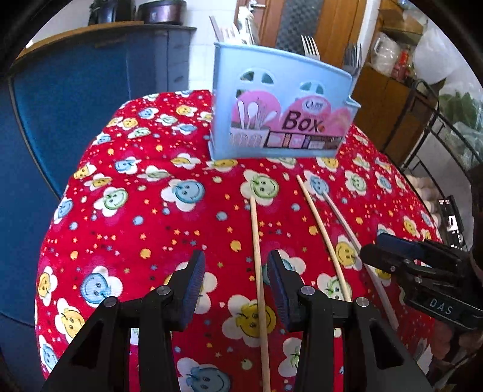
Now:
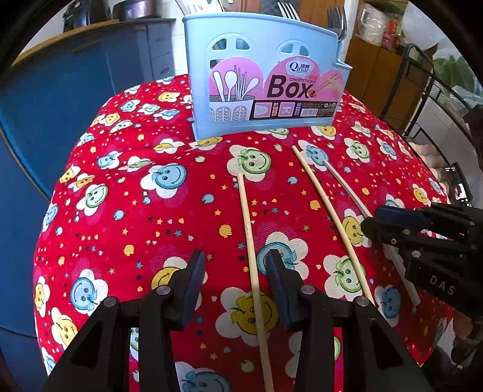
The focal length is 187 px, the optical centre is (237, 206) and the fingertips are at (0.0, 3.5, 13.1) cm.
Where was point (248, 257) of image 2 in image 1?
[255, 269]
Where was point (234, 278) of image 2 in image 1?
[241, 287]
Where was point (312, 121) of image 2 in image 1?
[318, 153]
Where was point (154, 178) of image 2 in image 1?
[174, 192]
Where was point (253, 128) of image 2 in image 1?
[265, 155]
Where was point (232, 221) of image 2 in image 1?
[242, 238]
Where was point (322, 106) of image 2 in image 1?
[328, 140]
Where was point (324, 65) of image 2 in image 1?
[336, 104]
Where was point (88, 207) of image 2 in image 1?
[107, 208]
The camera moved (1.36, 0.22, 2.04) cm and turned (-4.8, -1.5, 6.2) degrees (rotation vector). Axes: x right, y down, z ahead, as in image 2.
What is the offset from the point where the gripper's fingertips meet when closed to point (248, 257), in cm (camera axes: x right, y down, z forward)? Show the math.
In image 1: (255, 269)
Lens distortion: small
Corrected for the turn = (255, 269) rotated by (4.8, 1.5, -6.2) degrees = (265, 250)
Shift in x = 265 − 248 = 17 px
Pixels from centre = 265 − 237 = 28 px
Depth = (focal length × move right − pixels from centre × move ahead) ÷ shift = (187 × 1.36 − 28 × 2.04) ÷ 17 = (254.32 − 57.12) ÷ 17 = 197.2 ÷ 17 = 11.6 cm
Right of the camera = (x − centre x) × depth ÷ focal length = (248 − 237) × 11.6 ÷ 187 = 0.7 cm
Down from the camera = (y − centre y) × depth ÷ focal length = (257 − 206) × 11.6 ÷ 187 = 3.2 cm
Offset = (right, down, depth) − fingertips = (0.7, 3.2, 11.6) − (0.0, 3.5, 13.1) = (0.7, -0.3, -1.5) cm
Would closing now pinch that exact spot? yes
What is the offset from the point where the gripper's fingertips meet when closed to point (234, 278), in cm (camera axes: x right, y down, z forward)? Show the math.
In image 1: (241, 287)
Lens distortion: small
Corrected for the turn = (241, 287) rotated by (4.8, 1.5, -6.2) degrees = (253, 268)
Shift in x = 253 − 234 = 19 px
Pixels from centre = 253 − 237 = 16 px
Depth = (focal length × move right − pixels from centre × move ahead) ÷ shift = (187 × 1.36 − 16 × 2.04) ÷ 19 = (254.32 − 32.64) ÷ 19 = 221.68 ÷ 19 = 11.7 cm
Right of the camera ≈ -0.2 cm
Down from the camera ≈ 4.7 cm
Offset = (right, down, depth) − fingertips = (-0.2, 4.7, 11.7) − (0.0, 3.5, 13.1) = (-0.2, 1.2, -1.4) cm
Would closing now pinch that exact spot? yes
